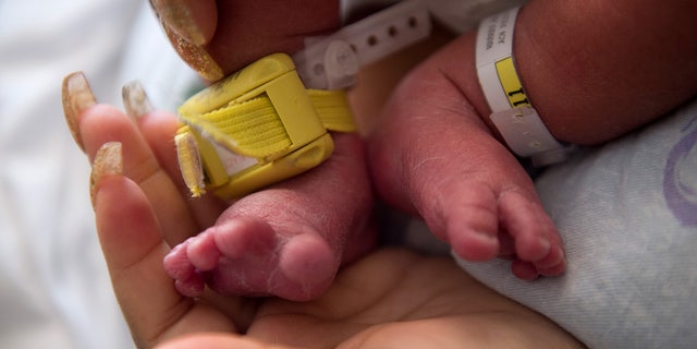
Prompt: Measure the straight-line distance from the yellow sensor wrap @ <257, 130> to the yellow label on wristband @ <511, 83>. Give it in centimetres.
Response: Around 7.0 centimetres, point to point.

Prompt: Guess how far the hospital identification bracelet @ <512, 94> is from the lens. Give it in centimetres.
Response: Somewhere near 26.2 centimetres.

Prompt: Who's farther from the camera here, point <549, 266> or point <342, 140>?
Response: Point <342, 140>, it's more distant.

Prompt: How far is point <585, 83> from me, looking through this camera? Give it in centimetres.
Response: Point <585, 83> sits about 25.2 centimetres away.

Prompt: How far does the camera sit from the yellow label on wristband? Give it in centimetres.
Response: Around 26.2 centimetres.

